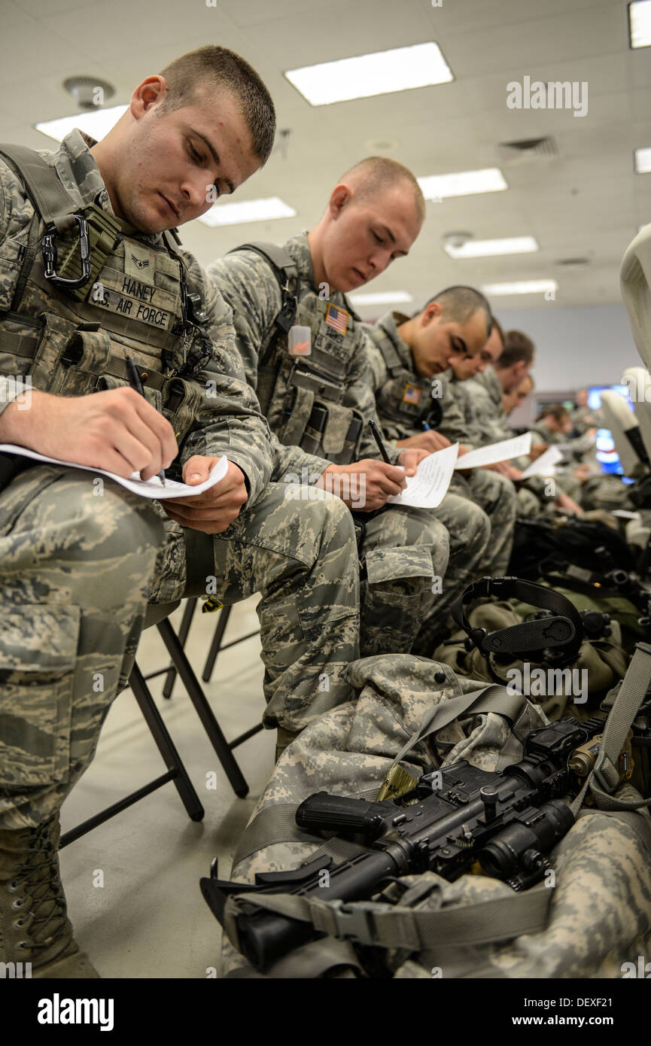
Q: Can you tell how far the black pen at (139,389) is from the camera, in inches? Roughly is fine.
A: The depth is 35 in.
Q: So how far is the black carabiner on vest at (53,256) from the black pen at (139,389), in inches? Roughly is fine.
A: Looks like 6 in.
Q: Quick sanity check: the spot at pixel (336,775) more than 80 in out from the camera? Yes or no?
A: no
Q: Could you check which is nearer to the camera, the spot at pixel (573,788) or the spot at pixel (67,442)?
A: Looks like the spot at pixel (67,442).
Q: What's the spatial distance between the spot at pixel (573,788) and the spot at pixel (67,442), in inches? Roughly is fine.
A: Straight line: 23 in.
